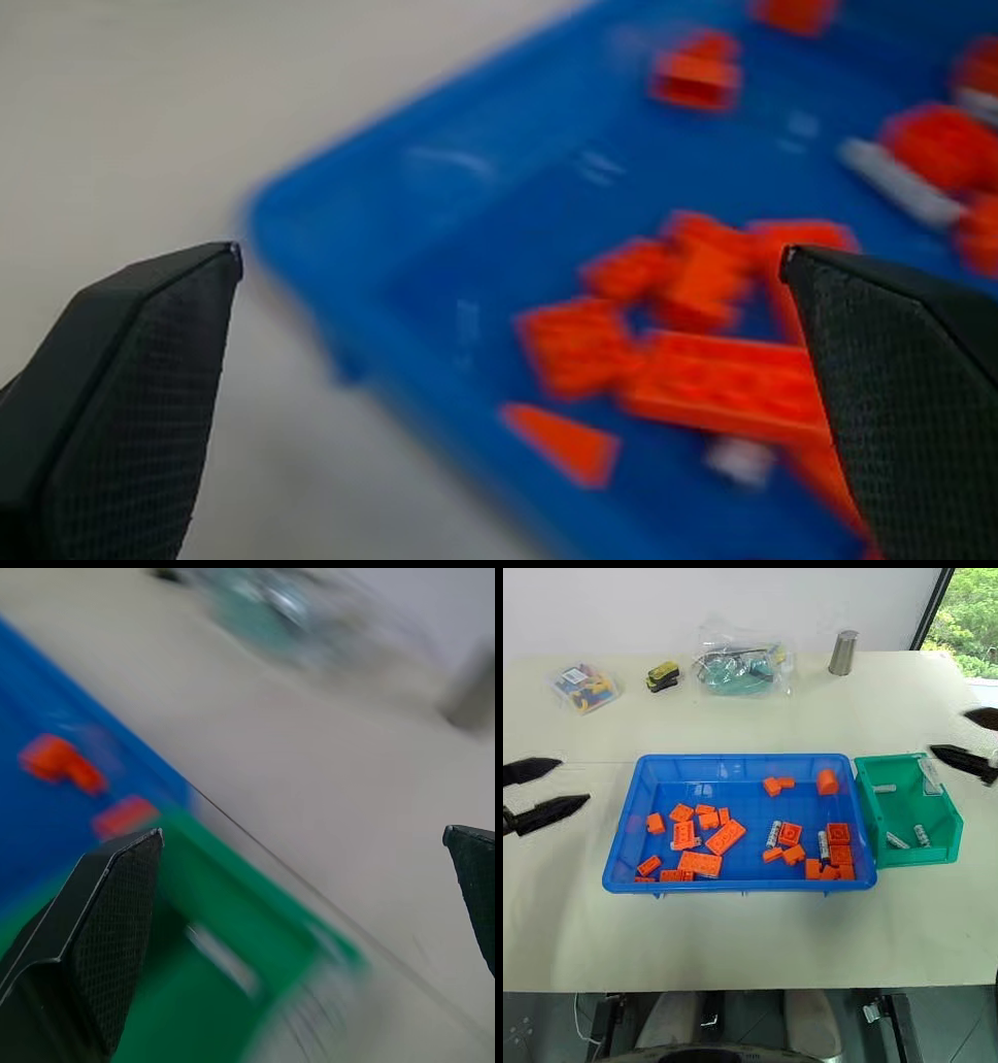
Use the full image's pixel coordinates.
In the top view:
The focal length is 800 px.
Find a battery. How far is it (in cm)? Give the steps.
Location: (899, 183)
Opposite edges: (843, 143), (953, 223)
Apparent size = √((953 - 843)² + (223 - 143)²) = 136 px
True size ≈ 5.4 cm
Depth = focal length × true size / apparent size = 800 × 5.4 / 136 = 31.8 cm
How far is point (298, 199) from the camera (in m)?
0.24
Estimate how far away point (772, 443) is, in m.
0.23
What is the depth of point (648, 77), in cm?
35.9
